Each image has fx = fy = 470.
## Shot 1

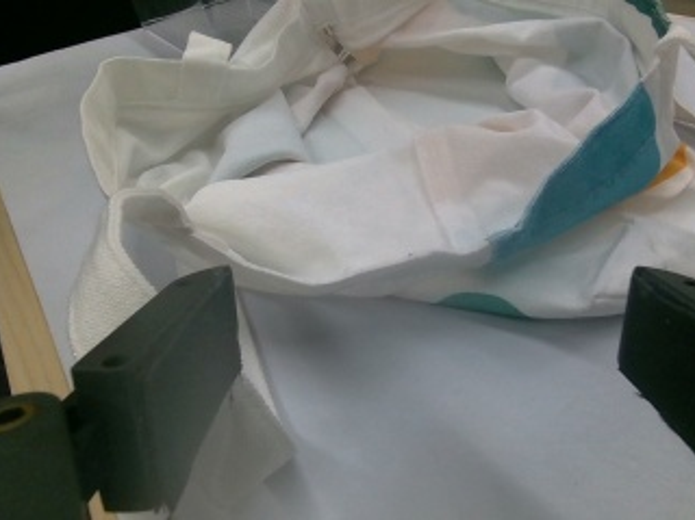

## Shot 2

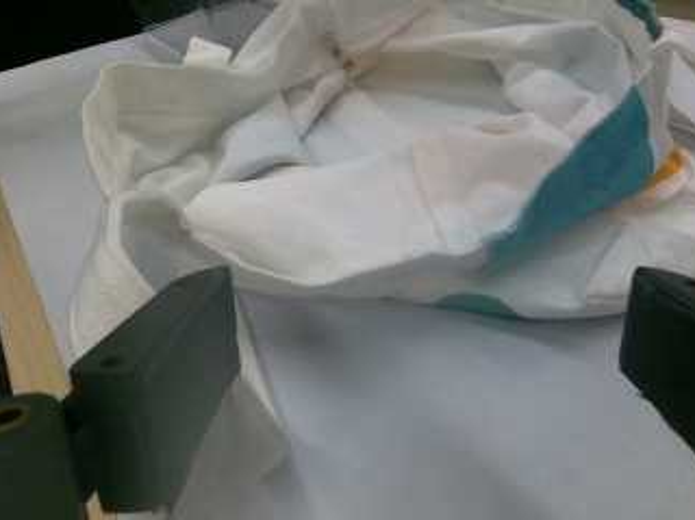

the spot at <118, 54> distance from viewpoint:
512 millimeters
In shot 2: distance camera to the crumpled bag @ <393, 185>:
233 millimeters
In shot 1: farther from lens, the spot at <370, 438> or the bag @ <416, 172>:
The bag @ <416, 172>
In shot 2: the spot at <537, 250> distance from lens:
190 millimeters
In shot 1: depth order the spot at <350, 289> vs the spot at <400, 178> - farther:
The spot at <400, 178>
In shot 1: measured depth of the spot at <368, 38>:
329 millimeters
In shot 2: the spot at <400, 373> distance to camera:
174 millimeters
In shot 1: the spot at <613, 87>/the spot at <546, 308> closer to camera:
The spot at <546, 308>
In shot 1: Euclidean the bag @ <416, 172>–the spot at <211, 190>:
96 millimeters
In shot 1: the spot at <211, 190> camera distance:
221 millimeters
